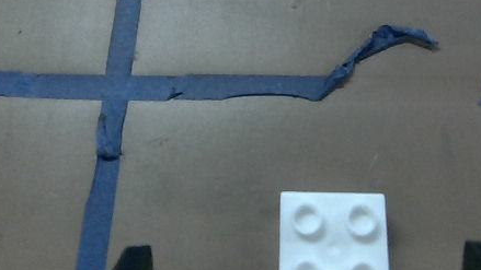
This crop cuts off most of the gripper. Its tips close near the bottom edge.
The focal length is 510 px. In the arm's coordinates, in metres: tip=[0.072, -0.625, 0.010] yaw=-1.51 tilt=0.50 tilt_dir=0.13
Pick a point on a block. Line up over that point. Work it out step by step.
Block: at (335, 248)
Going straight down, the gripper lands at: (306, 259)
Error right in the image ≈ 0.009 m
Error up in the image ≈ 0.002 m
Image right, in the arm's axes = (cos(yaw), sin(yaw)) = (cos(-1.51), sin(-1.51)) = (0.061, -0.998)
Image up, in the arm's axes = (-sin(yaw), cos(yaw)) = (0.998, 0.061)
Move = error right × image right + error up × image up = 0.009 × (0.061, -0.998) + 0.002 × (0.998, 0.061) = (0.003, -0.009) m
New position = tip + move = (0.072, -0.625) + (0.003, -0.009) = (0.075, -0.634) m
Distance to move = √(0.003² + (-0.009)²) = 0.009 m
Already lined up (within 0.02 m)? 0.009 < 0.02, so yes
